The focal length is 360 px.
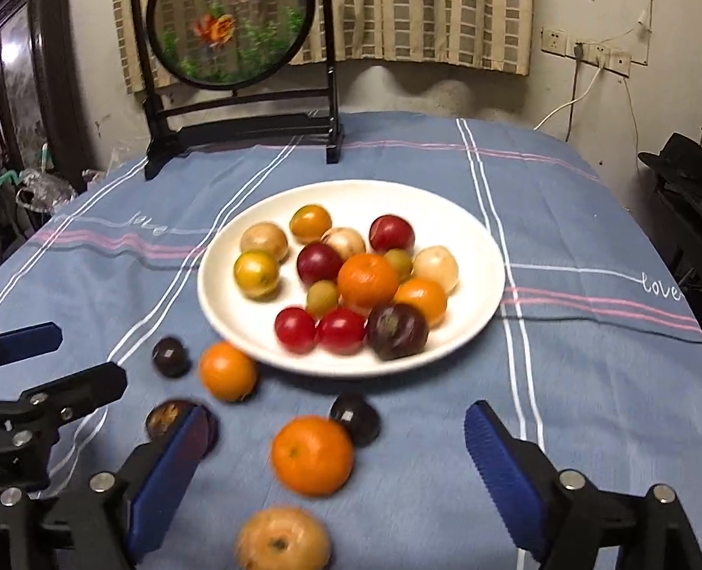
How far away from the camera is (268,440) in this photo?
203 mm

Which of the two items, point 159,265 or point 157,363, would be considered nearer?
point 157,363

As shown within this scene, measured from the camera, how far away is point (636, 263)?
30.7cm

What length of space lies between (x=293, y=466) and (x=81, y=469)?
0.534ft

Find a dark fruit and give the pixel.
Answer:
[169,418]

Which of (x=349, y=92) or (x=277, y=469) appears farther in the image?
(x=349, y=92)

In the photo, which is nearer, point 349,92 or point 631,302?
point 631,302

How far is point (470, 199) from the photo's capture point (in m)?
0.41

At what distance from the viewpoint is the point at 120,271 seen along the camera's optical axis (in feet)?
1.07

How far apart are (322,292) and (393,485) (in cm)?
14.4

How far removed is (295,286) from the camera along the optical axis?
307mm

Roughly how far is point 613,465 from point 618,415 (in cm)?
4.0

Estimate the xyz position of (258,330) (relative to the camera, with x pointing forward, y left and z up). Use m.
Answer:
(0.266, 0.069, -0.034)

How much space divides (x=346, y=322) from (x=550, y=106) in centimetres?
116.0

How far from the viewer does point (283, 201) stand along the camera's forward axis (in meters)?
0.37

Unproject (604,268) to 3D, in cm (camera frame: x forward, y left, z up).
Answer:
(30.0, -25.5, 2.1)

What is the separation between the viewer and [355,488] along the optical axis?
179 millimetres

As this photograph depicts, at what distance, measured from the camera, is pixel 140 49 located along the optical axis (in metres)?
0.47
